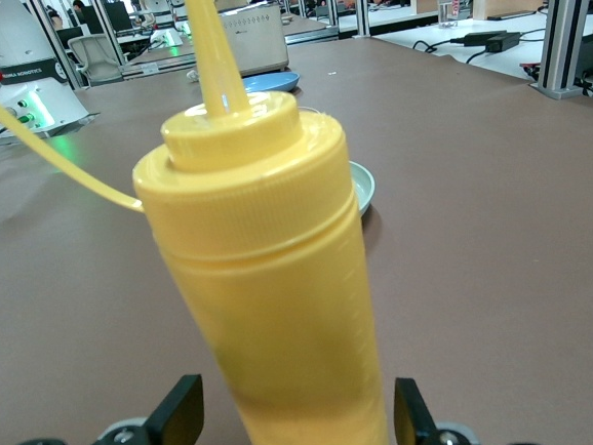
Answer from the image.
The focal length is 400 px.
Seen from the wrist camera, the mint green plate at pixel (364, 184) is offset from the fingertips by 2.0 in right.
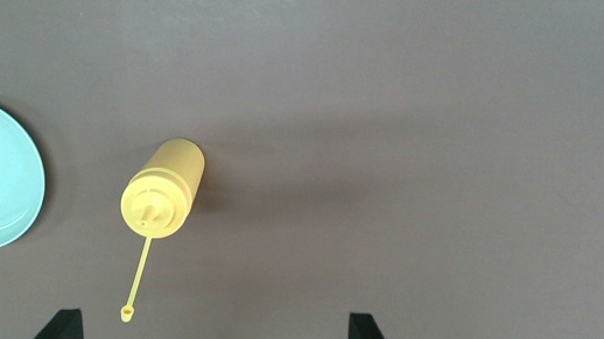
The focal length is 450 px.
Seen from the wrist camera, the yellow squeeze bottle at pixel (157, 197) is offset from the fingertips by 2.7 in left.
